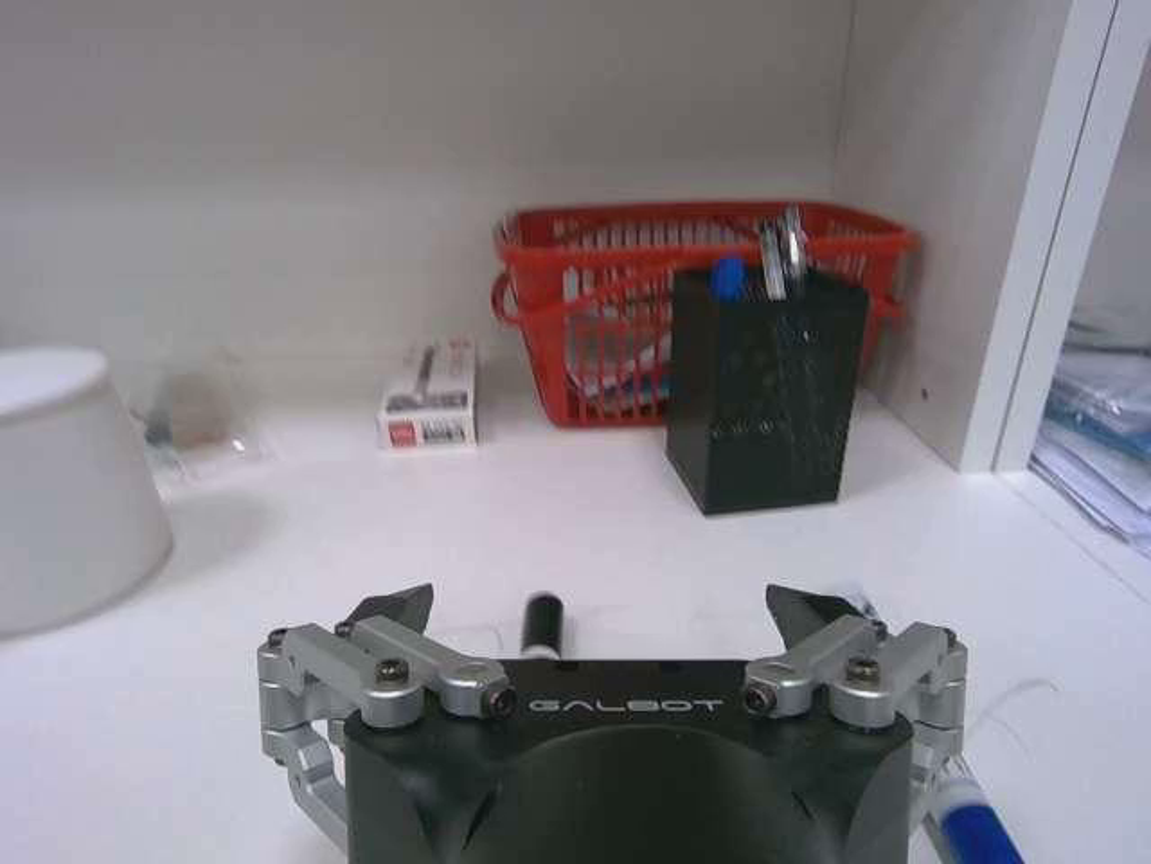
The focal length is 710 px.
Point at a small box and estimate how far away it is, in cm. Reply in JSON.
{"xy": [434, 389], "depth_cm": 45.5}
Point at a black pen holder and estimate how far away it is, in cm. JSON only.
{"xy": [768, 386], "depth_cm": 32.5}
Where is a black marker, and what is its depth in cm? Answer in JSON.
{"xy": [542, 623], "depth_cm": 26.1}
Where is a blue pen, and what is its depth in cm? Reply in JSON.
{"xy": [972, 834], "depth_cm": 18.4}
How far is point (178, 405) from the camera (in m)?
0.463
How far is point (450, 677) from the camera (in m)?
0.118
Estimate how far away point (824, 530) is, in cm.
33.9
